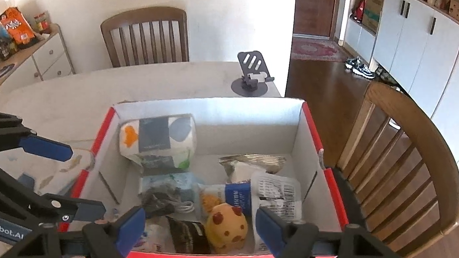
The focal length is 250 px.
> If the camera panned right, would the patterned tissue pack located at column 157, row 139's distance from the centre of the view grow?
yes
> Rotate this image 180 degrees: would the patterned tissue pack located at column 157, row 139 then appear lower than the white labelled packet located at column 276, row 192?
yes
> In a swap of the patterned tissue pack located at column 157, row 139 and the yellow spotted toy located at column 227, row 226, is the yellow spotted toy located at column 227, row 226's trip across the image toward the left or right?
left
